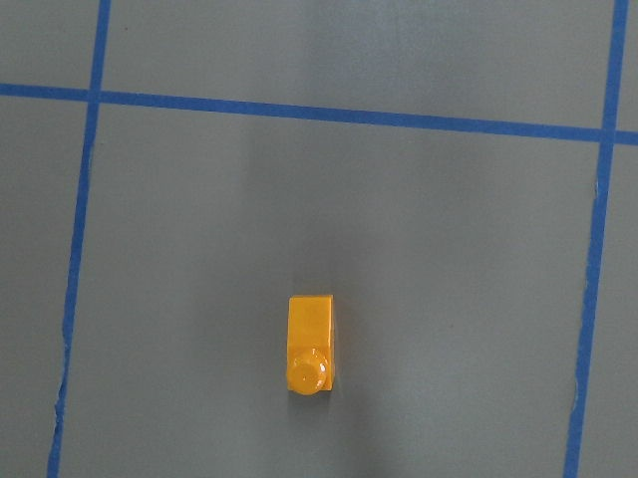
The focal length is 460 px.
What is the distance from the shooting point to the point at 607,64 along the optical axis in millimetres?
342

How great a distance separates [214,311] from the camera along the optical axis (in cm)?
36.6

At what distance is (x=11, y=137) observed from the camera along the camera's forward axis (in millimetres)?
384

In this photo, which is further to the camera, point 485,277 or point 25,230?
point 25,230

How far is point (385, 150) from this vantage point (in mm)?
356

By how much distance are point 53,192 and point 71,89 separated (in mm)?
87

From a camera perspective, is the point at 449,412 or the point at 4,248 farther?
the point at 4,248

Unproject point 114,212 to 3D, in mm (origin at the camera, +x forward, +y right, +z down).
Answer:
(375, -167, -20)

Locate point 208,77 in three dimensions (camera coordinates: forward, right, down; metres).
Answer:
(0.370, -0.089, -0.129)

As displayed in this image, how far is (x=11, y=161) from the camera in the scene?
1.257ft

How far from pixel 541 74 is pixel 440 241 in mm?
147

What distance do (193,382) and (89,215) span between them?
161 millimetres

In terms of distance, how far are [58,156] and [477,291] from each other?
353 mm

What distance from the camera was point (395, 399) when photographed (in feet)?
1.16

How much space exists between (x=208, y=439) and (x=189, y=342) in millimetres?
78

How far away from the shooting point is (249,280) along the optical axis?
36.4cm

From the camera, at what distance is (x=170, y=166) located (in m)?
0.37

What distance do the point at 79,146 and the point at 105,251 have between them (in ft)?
0.29

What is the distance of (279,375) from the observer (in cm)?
36.1

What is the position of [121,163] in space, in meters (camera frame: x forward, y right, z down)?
(0.375, -0.162, -0.060)

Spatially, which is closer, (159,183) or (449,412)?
(449,412)
